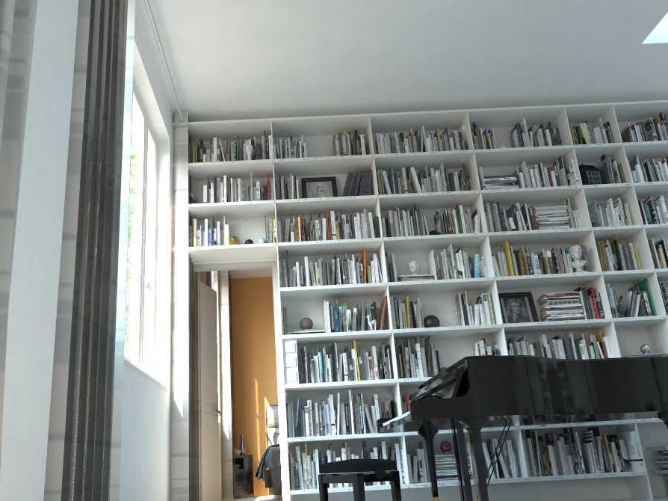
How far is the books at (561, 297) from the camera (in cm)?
530.7
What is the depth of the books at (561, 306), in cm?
529.0
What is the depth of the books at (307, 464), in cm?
487.7
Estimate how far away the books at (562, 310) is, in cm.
527.4
